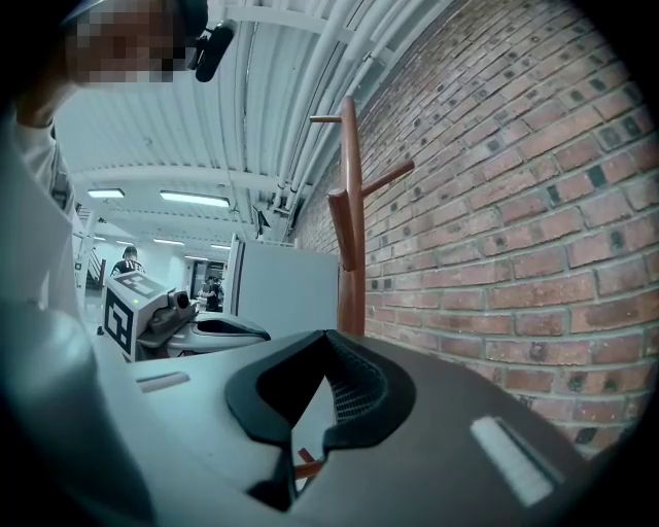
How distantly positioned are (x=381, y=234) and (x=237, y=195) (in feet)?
9.27

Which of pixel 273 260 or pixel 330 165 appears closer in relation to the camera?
pixel 273 260

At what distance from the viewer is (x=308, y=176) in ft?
5.04

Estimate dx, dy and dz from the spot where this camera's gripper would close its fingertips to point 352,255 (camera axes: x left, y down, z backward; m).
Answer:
(-0.030, -0.056, -0.055)

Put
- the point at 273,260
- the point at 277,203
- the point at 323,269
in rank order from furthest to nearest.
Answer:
the point at 277,203
the point at 323,269
the point at 273,260

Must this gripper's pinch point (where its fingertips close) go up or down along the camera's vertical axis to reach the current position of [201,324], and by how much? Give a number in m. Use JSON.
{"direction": "down", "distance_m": 0.026}

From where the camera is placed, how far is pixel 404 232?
20.11 inches

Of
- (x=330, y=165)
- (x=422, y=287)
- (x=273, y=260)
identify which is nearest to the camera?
(x=422, y=287)

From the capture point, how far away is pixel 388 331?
0.52m

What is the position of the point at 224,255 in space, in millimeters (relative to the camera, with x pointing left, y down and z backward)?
(2705, -71, -3515)

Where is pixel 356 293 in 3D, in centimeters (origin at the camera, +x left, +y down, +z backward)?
(-2.9, 3.9, -16.9)

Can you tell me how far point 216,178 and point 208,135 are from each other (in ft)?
2.10

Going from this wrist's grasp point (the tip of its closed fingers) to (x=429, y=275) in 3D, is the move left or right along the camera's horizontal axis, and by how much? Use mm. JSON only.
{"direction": "right", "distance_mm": 294}

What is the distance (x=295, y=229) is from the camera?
2.94m

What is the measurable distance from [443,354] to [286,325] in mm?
603

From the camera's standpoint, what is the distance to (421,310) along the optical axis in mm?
413

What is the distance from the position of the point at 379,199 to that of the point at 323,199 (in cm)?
86.7

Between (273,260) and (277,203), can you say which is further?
(277,203)

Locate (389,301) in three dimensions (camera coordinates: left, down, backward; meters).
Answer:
(-0.218, 0.158, -0.542)

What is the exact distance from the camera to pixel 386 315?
546 mm

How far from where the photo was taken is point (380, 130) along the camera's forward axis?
65.7cm

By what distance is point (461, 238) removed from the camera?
321 millimetres

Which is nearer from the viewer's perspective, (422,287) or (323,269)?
(422,287)

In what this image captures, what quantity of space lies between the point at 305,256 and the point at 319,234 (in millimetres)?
687

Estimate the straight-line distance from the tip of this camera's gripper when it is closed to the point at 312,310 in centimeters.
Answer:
65.1

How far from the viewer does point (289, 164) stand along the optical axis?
1377mm

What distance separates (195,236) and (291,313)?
4100 millimetres
